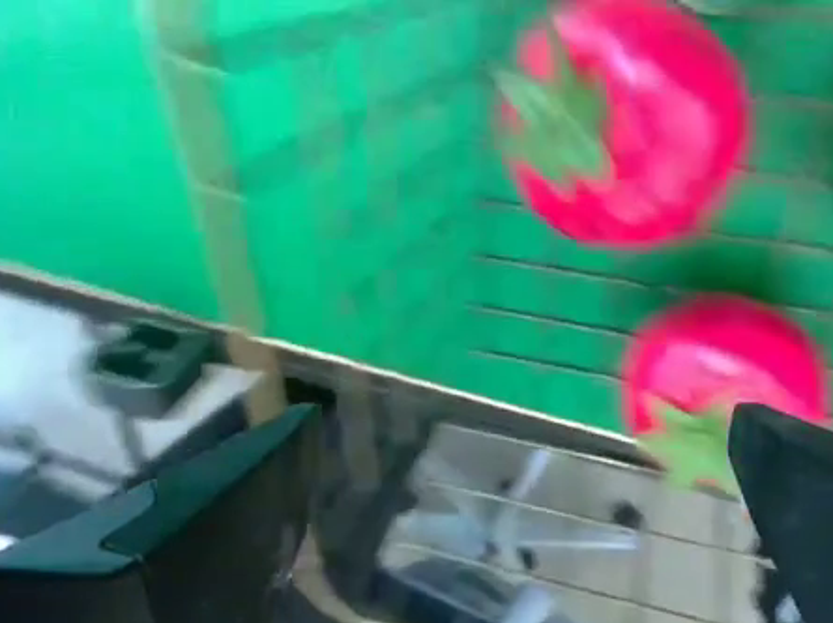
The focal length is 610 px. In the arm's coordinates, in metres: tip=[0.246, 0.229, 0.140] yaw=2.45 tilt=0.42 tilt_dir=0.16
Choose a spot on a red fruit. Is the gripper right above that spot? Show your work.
Red fruit: at (626, 103)
Spot straight below the gripper: (615, 198)
Error right in the image ~ -0.001 m
Error up in the image ~ 0.028 m
Image right, in the arm's axes = (cos(yaw), sin(yaw)) = (cos(2.45), sin(2.45)) = (-0.770, 0.638)
Image up, in the arm's axes = (-sin(yaw), cos(yaw)) = (-0.638, -0.770)
Move = error right * image right + error up * image up = -0.001 * (-0.770, 0.638) + 0.028 * (-0.638, -0.770) = (-0.017, -0.022) m
New position = tip + move = (0.246, 0.229) + (-0.017, -0.022) = (0.229, 0.207) m
Length of the move = sqrt((-0.017)**2 + (-0.022)**2) = 0.028 m
Lined up (within 0.02 m)? 0.028 >= 0.02, so no
